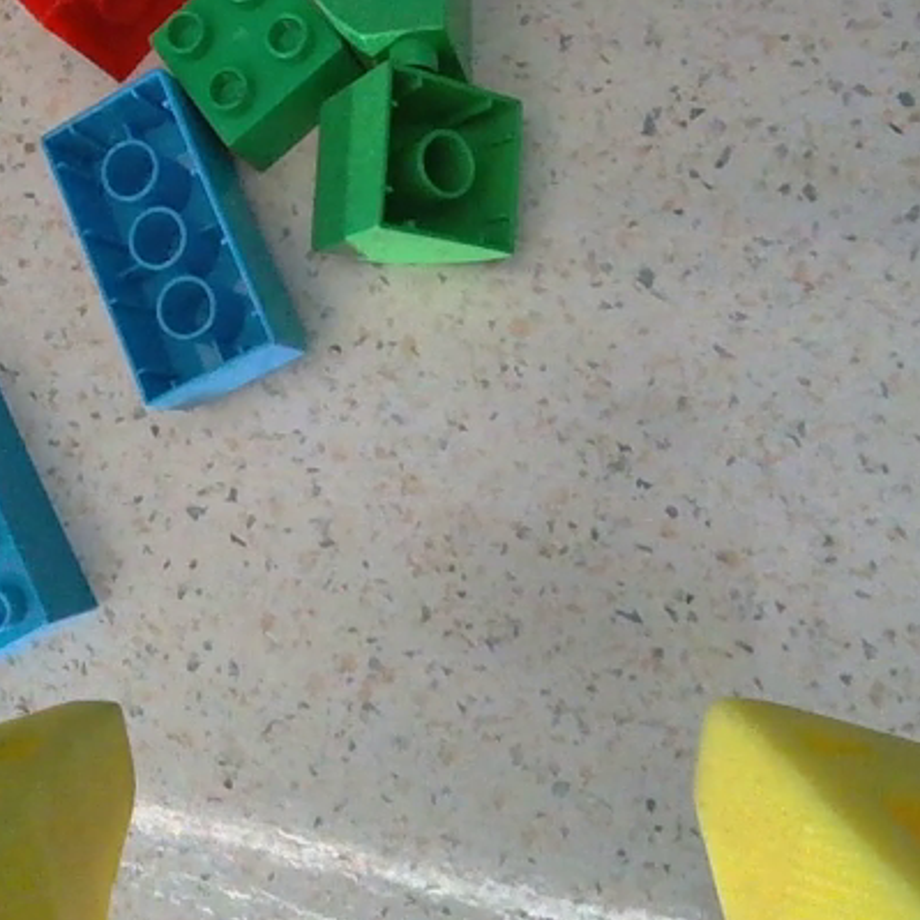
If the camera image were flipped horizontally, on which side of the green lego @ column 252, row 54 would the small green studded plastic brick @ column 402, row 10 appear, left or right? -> Left
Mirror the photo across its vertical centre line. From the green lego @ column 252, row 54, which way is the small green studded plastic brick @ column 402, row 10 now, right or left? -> Left
